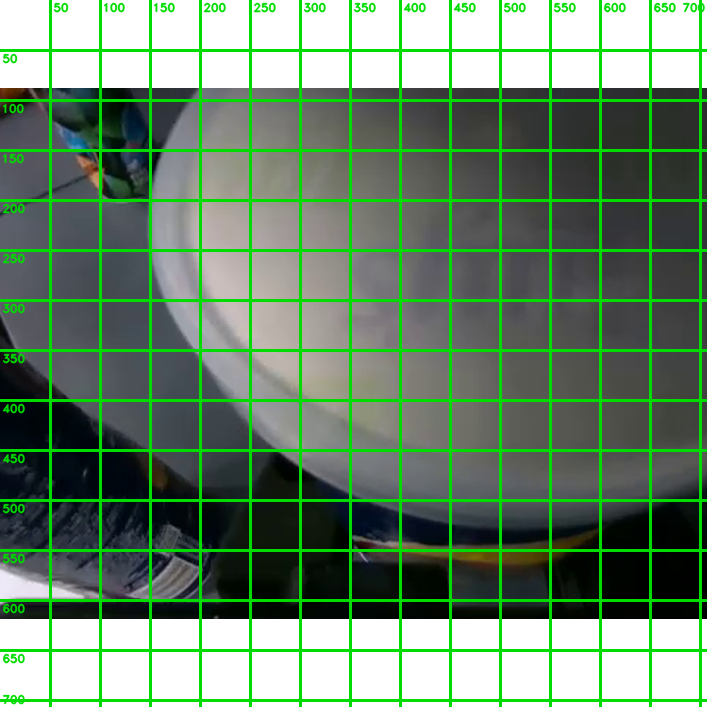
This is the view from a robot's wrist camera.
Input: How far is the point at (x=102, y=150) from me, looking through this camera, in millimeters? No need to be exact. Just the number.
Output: 417
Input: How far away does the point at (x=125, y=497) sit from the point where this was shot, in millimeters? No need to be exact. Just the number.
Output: 189
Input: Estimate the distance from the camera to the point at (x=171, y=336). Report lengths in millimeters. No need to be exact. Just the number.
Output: 368
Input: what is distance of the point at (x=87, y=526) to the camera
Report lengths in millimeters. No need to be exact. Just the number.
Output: 175
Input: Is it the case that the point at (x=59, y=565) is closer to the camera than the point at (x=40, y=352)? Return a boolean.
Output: True
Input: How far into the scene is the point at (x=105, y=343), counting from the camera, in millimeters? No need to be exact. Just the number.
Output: 372
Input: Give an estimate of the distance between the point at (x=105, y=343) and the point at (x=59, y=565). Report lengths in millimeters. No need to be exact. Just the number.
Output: 225
